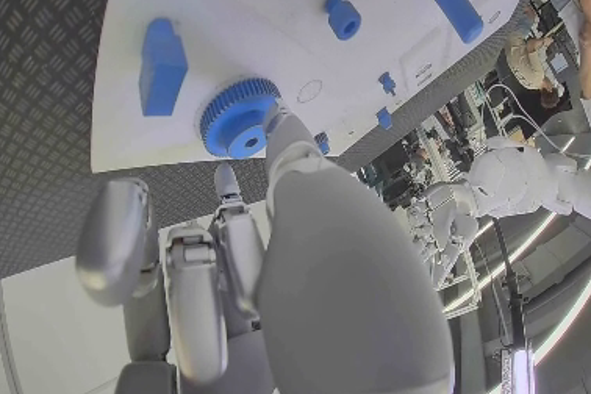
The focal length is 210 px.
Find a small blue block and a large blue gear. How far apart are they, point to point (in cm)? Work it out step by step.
Small blue block: pixel (164, 63), depth ≈ 5.6 cm
Large blue gear: pixel (232, 124), depth ≈ 12.7 cm
Offset in the image plane ≈ 0.7 cm
Depth offset = 12.7 - 5.6 = 7.1 cm
Distance = √(offset in the image plane² + depth offset²) = √(0.7² + 7.1²) = 7.1 cm
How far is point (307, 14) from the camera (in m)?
0.09
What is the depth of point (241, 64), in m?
0.11
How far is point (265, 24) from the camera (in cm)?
9.0
